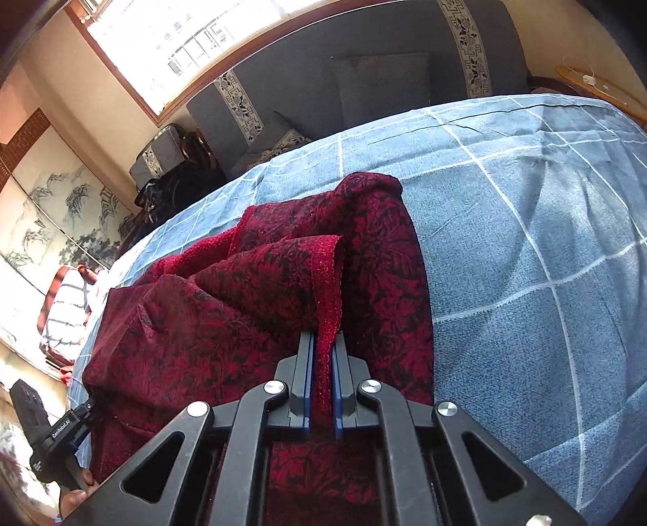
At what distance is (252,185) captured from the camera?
0.325 metres

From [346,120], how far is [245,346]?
38.98 inches

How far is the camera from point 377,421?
67 mm

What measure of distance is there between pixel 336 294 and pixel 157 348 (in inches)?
6.25

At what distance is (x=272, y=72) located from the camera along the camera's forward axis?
78.4 cm

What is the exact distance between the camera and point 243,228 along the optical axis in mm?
219

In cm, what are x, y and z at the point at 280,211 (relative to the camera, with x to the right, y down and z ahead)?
(-3.7, -5.6, 21.1)

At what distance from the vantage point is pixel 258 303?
0.460ft

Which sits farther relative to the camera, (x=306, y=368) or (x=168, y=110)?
(x=168, y=110)

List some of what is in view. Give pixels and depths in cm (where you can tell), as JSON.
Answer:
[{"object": "bright window", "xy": [182, 41]}, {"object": "red floral garment", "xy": [283, 291], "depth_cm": 13.1}, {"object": "dark cushioned bench", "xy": [364, 81], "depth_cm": 70.3}]

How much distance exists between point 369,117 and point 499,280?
0.915 metres

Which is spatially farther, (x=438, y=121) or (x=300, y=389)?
(x=438, y=121)

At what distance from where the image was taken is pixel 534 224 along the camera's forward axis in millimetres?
119

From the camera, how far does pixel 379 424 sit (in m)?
0.065

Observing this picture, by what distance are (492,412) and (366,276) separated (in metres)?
0.093

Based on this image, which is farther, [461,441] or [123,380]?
[123,380]

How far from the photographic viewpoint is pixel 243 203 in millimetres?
305

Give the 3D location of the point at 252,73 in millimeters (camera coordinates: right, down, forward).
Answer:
(-311, -892, 793)
